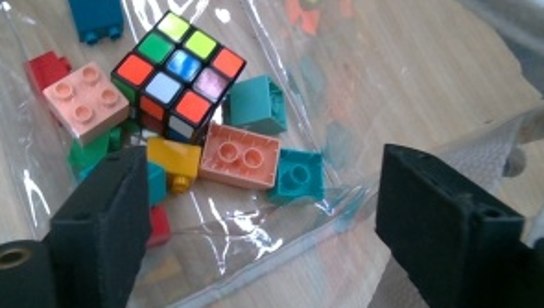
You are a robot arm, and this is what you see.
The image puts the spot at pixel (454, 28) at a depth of 395 millimetres.
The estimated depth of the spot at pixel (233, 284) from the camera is 245 millimetres.
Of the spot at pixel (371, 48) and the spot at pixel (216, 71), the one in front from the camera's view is the spot at pixel (216, 71).
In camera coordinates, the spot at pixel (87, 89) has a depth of 202 millimetres.
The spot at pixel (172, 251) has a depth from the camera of 241 millimetres.
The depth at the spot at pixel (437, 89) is 363 millimetres.
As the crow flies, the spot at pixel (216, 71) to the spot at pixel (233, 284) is 128 millimetres.
